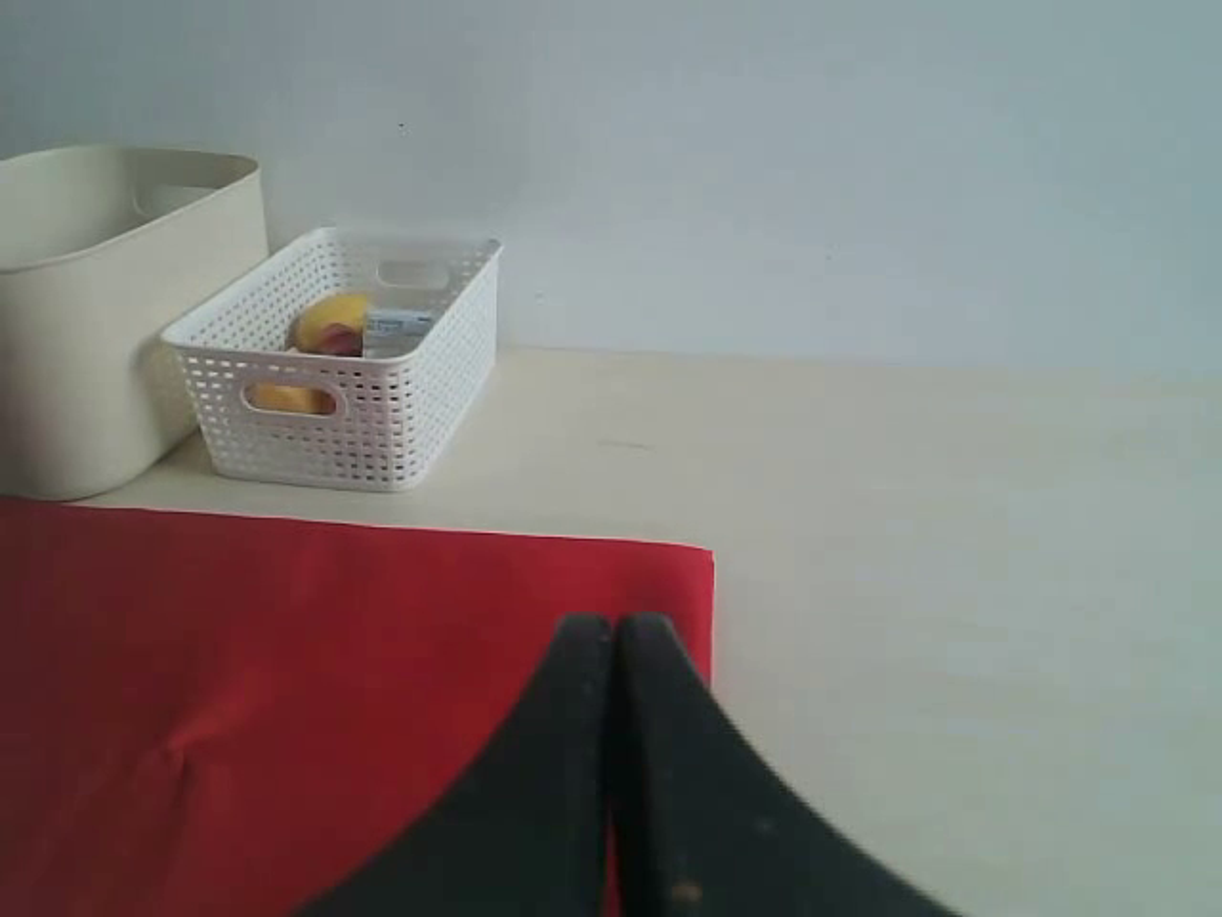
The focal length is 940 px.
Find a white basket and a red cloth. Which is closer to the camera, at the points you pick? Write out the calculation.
White basket: at (401, 405), depth ~ 51.7 cm
Red cloth: at (239, 698), depth ~ 39.8 cm
Depths: 39.8 < 51.7
Answer: red cloth
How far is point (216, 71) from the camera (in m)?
0.648
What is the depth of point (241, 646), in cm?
42.2
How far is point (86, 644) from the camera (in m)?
0.424
